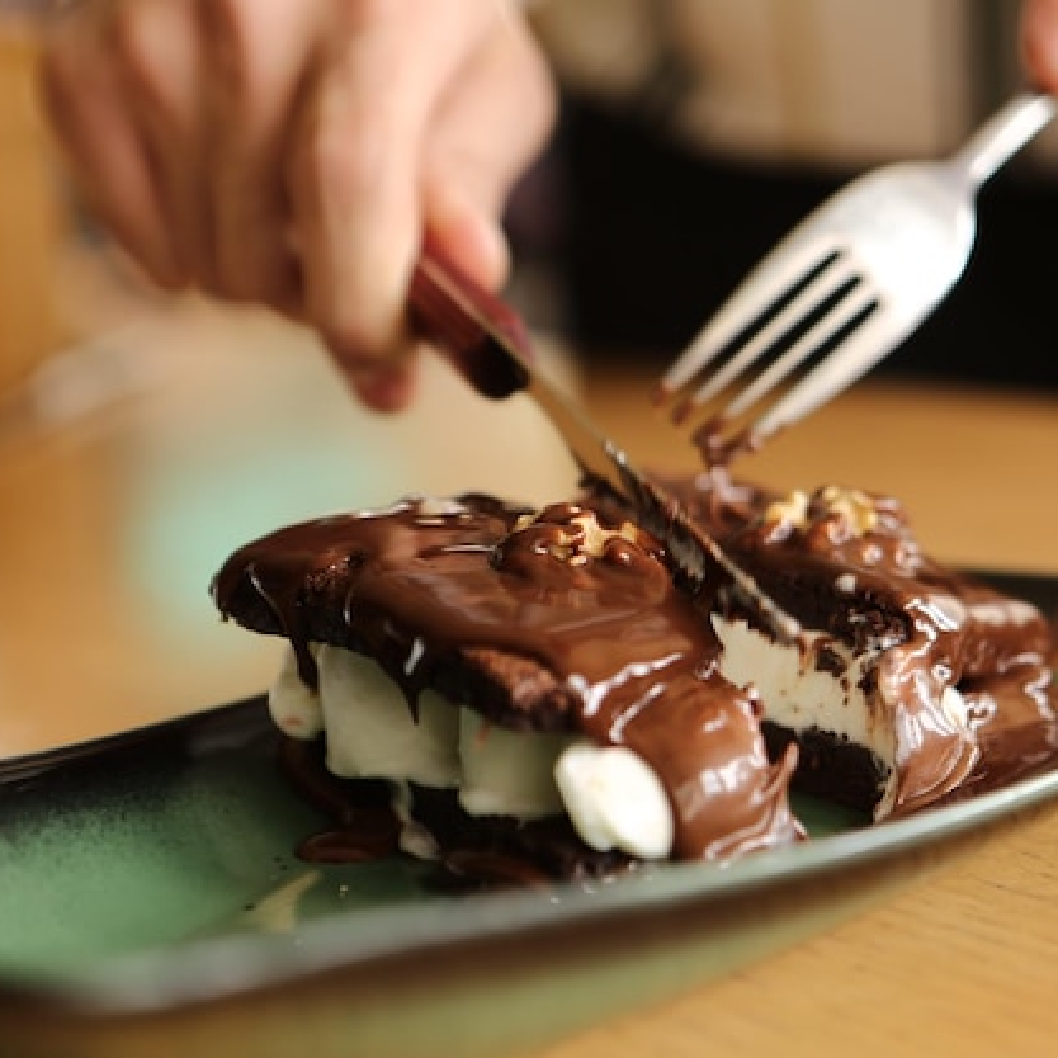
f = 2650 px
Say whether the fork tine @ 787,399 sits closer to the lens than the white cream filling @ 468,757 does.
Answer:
No
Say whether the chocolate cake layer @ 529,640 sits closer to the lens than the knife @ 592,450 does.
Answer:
Yes
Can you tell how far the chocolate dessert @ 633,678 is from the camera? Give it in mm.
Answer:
It's 367 millimeters away.
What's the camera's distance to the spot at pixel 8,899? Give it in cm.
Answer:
Approximately 37.6 centimeters.
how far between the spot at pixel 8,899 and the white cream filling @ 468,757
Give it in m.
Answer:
Around 0.068 meters.
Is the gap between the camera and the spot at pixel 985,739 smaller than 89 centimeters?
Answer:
Yes
